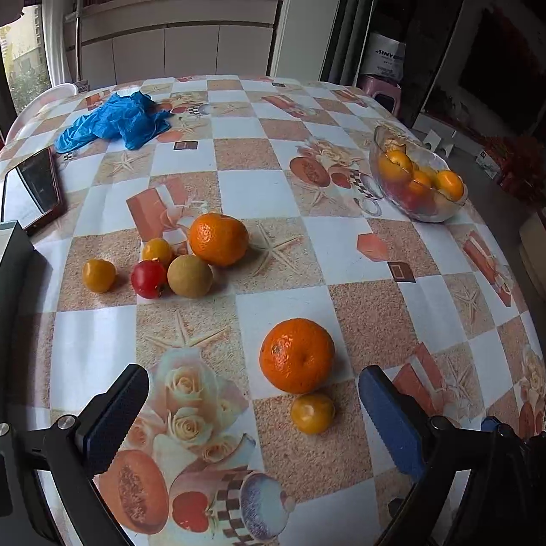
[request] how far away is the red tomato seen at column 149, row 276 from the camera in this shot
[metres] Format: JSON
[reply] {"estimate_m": 0.146}
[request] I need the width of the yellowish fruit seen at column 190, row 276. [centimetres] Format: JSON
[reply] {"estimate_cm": 2.7}
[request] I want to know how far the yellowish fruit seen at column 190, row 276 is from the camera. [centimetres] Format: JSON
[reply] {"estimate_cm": 14.7}
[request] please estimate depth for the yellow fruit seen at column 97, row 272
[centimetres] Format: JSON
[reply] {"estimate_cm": 14.4}
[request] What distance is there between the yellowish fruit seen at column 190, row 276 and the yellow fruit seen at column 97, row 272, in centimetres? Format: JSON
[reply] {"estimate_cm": 6.2}
